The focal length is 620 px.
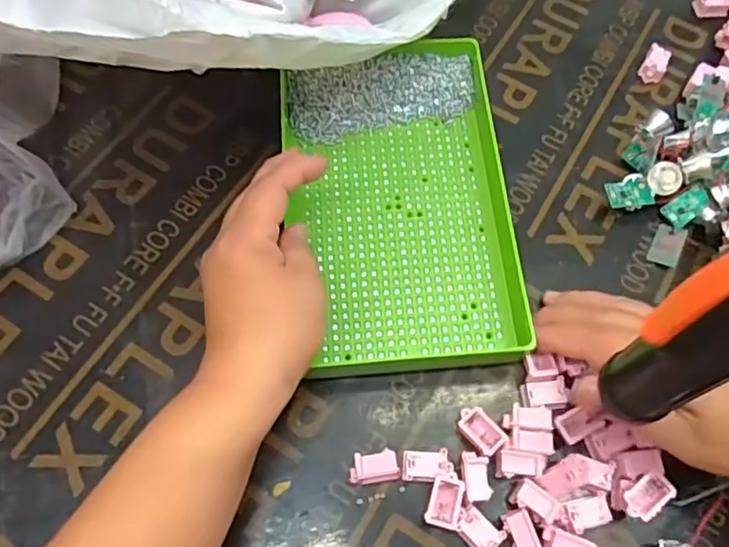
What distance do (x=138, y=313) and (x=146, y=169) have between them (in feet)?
0.370

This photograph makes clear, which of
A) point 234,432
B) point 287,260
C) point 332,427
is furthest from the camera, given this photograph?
point 332,427

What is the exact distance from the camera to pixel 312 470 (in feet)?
1.232

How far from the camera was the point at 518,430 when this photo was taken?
368 millimetres

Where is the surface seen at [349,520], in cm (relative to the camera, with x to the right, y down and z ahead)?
(-0.8, 14.5, 36.4)

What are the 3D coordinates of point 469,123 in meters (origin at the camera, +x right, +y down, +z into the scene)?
(0.079, -0.113, 0.464)

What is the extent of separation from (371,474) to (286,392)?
77 mm

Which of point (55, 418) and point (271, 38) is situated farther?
point (55, 418)

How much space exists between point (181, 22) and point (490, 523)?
0.312 metres

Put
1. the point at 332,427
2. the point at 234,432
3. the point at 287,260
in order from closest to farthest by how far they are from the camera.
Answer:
1. the point at 234,432
2. the point at 287,260
3. the point at 332,427

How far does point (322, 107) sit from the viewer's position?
0.459 m

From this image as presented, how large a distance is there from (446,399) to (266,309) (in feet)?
0.454

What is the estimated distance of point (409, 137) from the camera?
45.9cm

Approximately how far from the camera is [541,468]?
0.360 metres

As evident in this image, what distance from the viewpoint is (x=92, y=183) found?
1.490ft

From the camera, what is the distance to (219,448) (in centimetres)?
29.7

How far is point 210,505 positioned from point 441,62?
34.5 centimetres

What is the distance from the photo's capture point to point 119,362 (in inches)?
15.79

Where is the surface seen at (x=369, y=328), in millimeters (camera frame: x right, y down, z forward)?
(3, 36, 400)

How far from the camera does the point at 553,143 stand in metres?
0.474

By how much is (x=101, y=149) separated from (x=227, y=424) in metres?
0.266

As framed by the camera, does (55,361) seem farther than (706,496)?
Yes

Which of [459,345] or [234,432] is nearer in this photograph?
[234,432]
